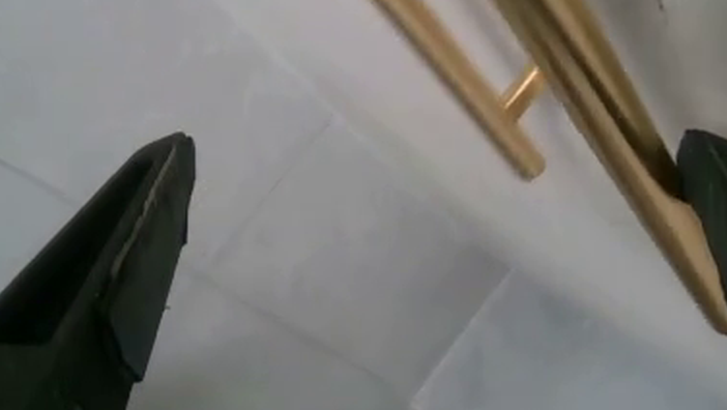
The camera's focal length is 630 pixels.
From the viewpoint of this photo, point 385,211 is 698 mm away.
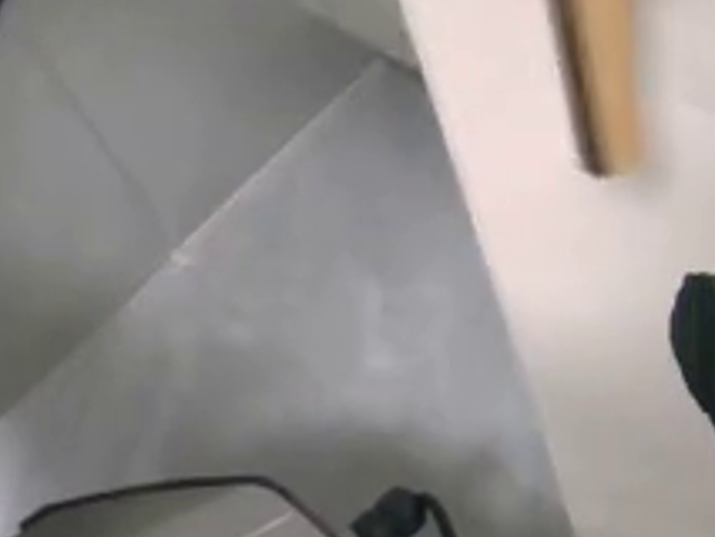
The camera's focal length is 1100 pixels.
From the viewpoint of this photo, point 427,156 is 936 mm away.
